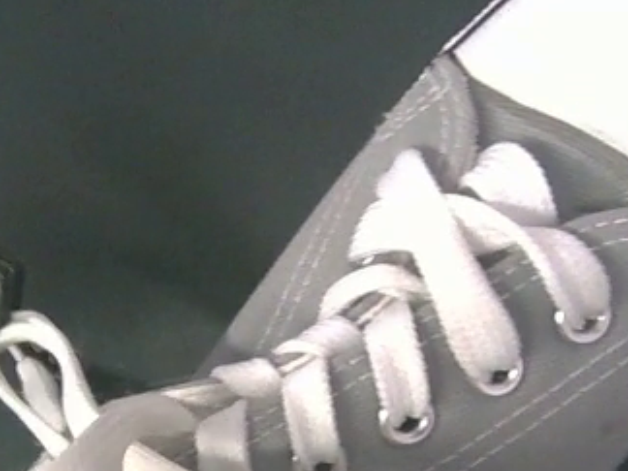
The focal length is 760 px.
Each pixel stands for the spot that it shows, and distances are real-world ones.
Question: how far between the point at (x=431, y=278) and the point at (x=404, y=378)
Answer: A straight line from the point at (x=431, y=278) to the point at (x=404, y=378) would be 0.017 m long.

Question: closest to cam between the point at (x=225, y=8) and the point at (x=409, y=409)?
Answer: Out of the point at (x=225, y=8) and the point at (x=409, y=409), closest to the camera is the point at (x=409, y=409).

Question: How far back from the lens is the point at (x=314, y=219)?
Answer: The distance between the lens and the point at (x=314, y=219) is 0.154 m.

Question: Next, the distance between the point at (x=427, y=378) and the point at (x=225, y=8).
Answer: The actual distance between the point at (x=427, y=378) and the point at (x=225, y=8) is close to 0.150 m.

